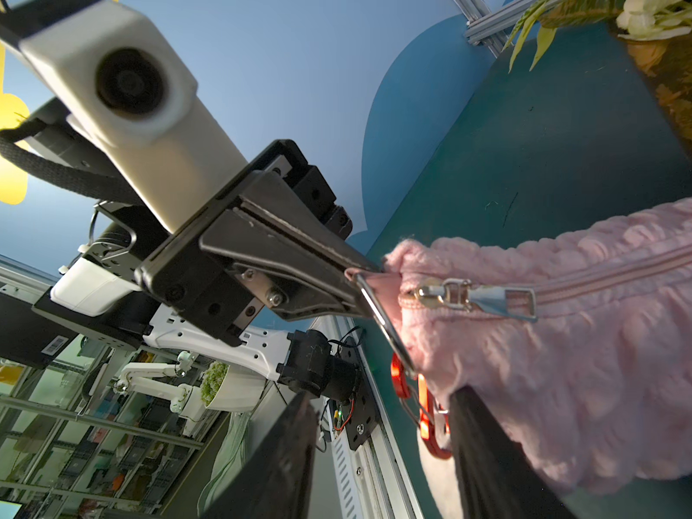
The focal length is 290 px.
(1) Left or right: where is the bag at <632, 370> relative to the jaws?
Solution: Right.
